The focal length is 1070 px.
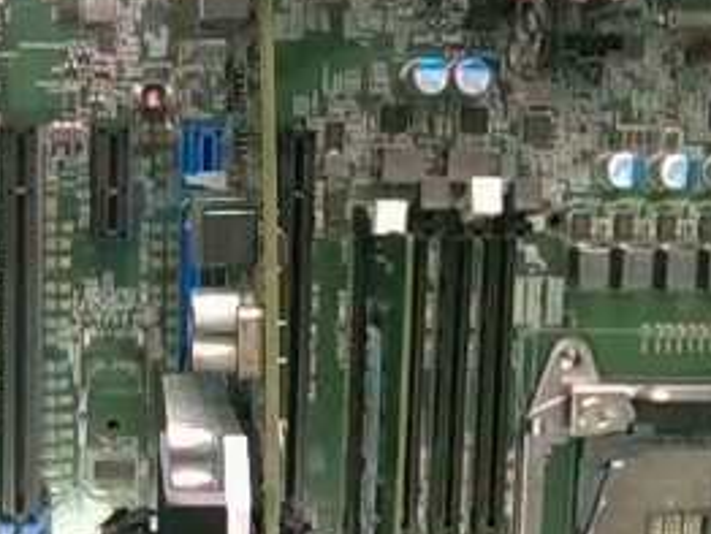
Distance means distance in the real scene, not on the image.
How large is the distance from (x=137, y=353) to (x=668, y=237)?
0.13 metres

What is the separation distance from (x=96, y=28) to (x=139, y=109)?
0.069ft

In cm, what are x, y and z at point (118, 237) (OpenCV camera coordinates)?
(-5.4, -0.7, 23.7)

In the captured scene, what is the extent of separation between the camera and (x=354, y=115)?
0.814 ft

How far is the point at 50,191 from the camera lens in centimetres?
23.5

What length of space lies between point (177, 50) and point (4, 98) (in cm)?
4.1

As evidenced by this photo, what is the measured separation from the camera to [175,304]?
0.800 feet

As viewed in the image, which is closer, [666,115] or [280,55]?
[280,55]

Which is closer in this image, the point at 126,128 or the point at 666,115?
the point at 126,128

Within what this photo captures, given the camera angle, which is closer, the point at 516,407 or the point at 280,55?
the point at 280,55

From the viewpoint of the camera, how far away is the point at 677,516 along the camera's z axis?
10.81 inches

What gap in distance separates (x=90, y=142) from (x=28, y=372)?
55 mm

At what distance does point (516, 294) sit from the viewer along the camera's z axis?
10.26 inches

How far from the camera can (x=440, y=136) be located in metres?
0.25

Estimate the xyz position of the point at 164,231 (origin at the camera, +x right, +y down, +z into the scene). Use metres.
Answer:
(-0.044, -0.008, 0.241)

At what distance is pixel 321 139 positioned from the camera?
0.25 metres

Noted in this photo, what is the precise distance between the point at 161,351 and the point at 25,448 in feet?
0.13

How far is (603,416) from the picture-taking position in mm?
263

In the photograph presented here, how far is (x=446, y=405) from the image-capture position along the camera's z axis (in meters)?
0.26

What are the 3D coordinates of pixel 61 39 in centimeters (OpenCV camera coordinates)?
(-6.6, -5.1, 23.2)

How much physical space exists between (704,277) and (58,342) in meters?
0.15
